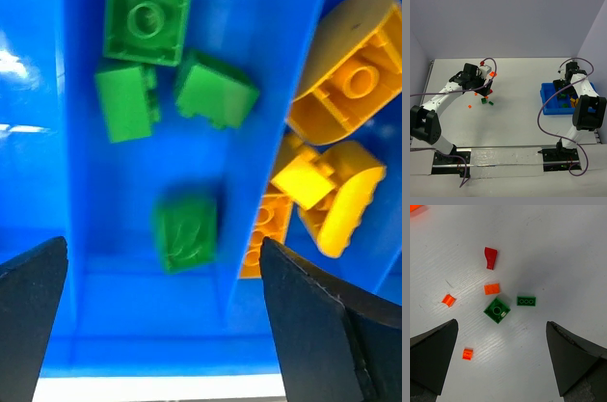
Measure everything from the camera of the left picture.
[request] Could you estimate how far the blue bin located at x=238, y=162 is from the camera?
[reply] 7.8 in
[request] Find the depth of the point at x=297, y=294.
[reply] 4.1 in
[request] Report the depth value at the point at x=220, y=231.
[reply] 8.9 in
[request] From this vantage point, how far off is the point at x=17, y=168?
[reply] 8.1 in
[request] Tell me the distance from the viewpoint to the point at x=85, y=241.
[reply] 8.6 in
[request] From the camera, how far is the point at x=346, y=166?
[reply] 8.2 in
